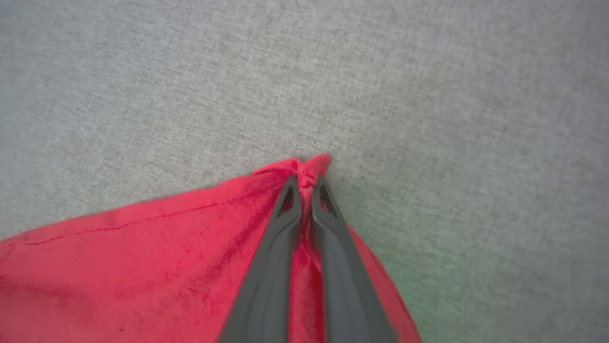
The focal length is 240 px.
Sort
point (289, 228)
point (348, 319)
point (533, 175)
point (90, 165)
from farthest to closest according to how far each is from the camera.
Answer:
point (90, 165)
point (533, 175)
point (289, 228)
point (348, 319)

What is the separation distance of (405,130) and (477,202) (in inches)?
1.69

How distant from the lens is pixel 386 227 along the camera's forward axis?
0.327 feet

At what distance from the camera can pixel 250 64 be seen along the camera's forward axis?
0.11 metres

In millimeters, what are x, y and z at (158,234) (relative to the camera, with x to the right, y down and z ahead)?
(-65, 30, 105)

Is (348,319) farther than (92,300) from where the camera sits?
No

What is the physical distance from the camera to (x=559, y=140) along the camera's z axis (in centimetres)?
9.5

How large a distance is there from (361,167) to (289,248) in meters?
0.05

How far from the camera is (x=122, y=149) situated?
0.12 meters

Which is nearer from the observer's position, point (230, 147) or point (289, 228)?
point (289, 228)

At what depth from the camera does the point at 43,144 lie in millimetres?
122

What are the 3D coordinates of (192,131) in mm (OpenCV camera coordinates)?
(-53, -18, 111)

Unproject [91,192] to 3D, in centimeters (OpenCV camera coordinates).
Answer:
(-10.8, 1.2, 11.6)

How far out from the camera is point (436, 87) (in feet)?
0.33

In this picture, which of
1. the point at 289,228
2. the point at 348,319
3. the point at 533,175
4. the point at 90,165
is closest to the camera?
the point at 348,319

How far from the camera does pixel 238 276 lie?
0.323ft

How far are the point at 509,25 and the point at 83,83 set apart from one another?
0.21 m

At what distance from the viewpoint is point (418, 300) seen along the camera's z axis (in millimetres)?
97

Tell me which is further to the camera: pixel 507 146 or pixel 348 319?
pixel 507 146

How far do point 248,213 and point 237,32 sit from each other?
8.7 centimetres

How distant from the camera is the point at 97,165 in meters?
0.12

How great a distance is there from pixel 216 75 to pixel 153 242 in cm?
8.3

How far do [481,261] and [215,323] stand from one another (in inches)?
4.52
